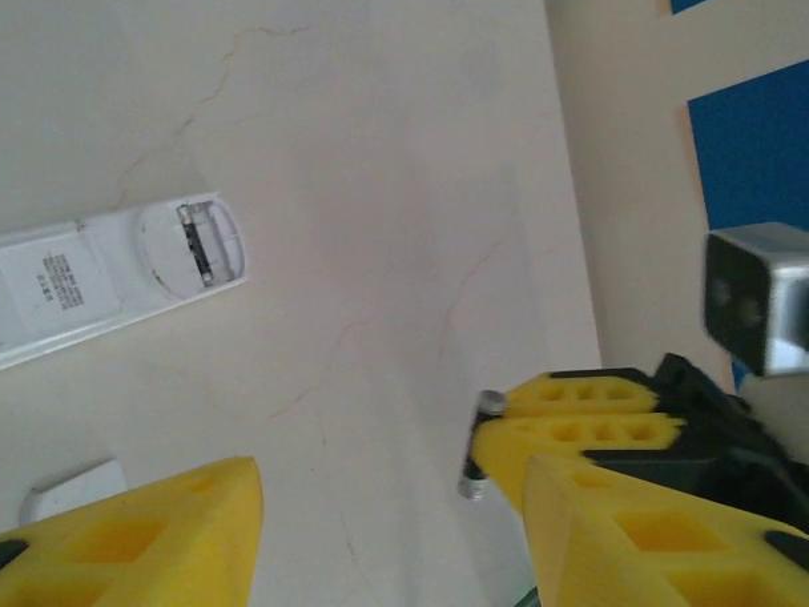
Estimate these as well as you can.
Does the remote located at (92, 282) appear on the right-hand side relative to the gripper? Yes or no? no
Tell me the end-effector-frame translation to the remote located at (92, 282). 137 mm left; 30 mm down; 147 mm forward
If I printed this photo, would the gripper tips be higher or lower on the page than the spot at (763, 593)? higher
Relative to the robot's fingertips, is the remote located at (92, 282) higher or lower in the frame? higher
